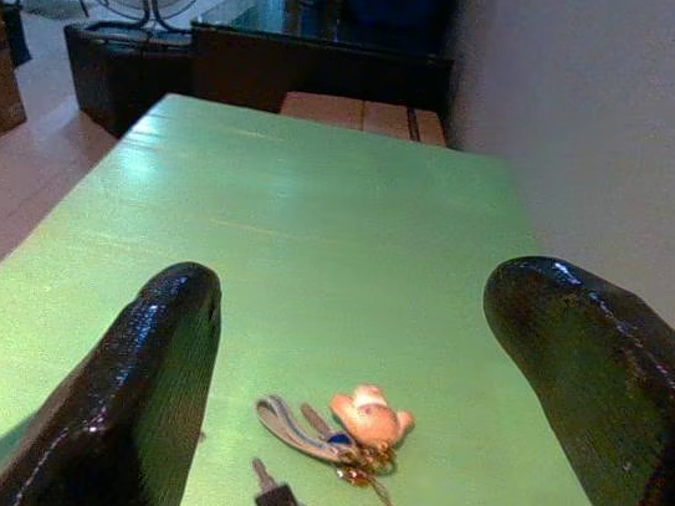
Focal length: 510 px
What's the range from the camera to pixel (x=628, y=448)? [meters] about 0.068 m
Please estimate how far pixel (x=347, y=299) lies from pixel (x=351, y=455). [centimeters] about 13.9 cm
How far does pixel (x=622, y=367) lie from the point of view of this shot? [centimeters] about 6.8 cm
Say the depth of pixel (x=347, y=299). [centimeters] about 39.3 cm
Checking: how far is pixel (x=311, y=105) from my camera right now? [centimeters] about 92.8 cm
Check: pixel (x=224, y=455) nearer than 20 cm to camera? nope
